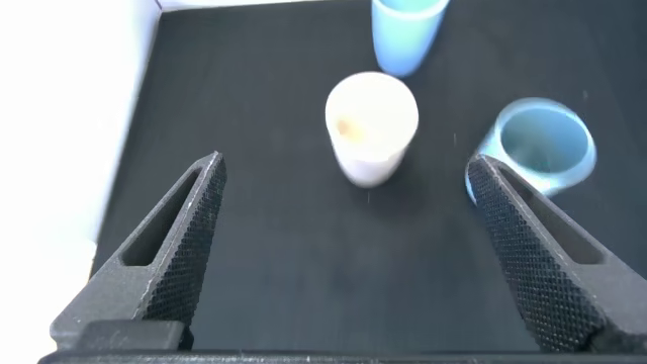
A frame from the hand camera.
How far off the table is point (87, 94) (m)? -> 0.069 meters
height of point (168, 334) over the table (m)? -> 0.272 meters
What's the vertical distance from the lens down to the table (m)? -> 0.338 meters
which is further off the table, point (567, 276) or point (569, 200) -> Point (567, 276)
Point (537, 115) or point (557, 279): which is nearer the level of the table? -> Point (537, 115)
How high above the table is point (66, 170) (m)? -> 0.064 meters
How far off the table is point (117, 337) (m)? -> 0.274 meters
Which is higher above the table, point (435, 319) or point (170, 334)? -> Point (170, 334)
